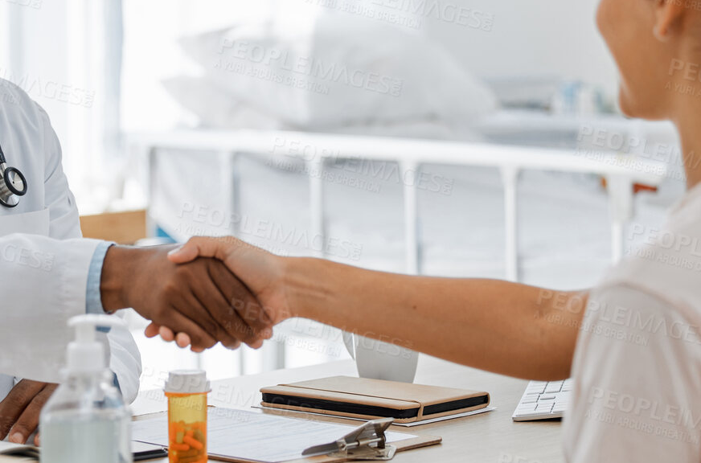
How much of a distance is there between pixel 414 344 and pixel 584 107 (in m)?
3.48

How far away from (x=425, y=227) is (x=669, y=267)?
2.41 meters

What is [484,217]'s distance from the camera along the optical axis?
3452 mm

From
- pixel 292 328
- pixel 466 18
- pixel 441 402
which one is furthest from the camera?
pixel 466 18

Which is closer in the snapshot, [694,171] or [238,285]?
[694,171]

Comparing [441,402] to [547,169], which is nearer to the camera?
[441,402]

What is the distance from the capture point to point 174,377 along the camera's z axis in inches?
53.2

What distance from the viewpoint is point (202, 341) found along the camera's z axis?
1688 mm

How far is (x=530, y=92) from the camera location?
5203mm

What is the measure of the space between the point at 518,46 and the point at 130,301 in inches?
155

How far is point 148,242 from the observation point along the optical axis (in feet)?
11.1

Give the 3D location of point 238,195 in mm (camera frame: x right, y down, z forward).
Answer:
(-309, -98, 3708)

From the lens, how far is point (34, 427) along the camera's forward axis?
1.49m

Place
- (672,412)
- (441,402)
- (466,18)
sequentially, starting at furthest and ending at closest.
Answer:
1. (466,18)
2. (441,402)
3. (672,412)

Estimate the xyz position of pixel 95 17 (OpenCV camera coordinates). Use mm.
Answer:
(-738, -619, 3880)

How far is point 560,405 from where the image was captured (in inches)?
65.7

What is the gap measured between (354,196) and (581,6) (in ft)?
7.24

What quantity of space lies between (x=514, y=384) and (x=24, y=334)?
2.29 feet

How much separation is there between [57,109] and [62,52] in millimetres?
163

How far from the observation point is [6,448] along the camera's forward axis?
54.5 inches

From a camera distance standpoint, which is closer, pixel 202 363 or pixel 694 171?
pixel 694 171

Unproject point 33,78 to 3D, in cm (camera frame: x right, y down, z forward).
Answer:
(-88, -43, 373)

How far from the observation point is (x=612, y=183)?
9.62 ft
